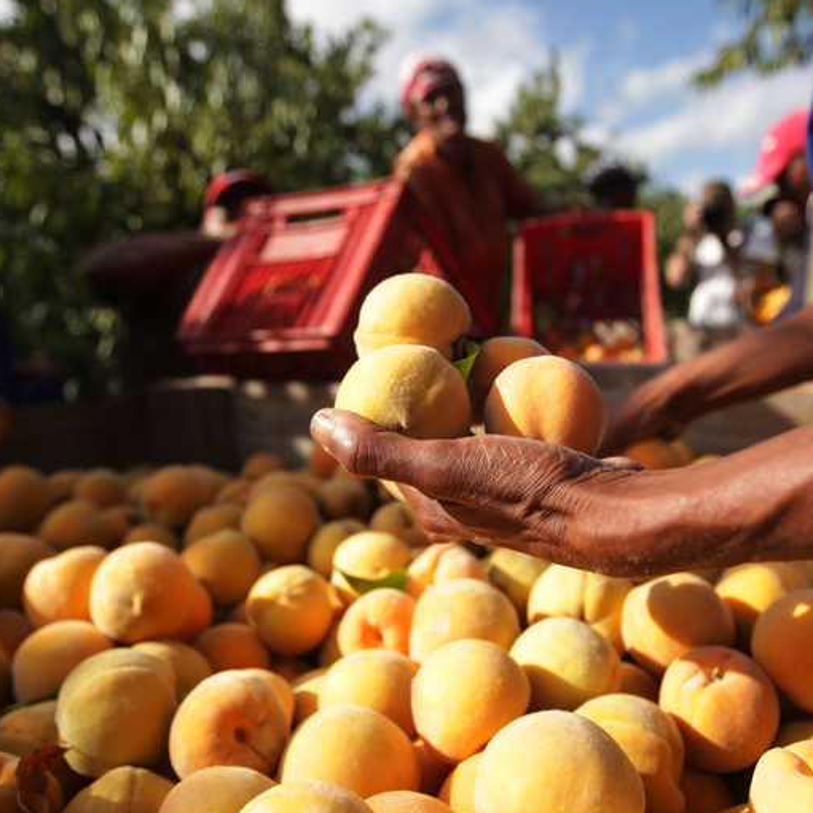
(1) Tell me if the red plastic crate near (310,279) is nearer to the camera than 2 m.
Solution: yes
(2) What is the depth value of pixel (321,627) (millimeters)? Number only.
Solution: 869
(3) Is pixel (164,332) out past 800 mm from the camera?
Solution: yes
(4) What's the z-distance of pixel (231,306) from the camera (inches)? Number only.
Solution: 58.7
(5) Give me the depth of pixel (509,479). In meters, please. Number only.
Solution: 0.559
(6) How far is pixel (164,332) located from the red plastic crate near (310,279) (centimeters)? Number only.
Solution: 56.0
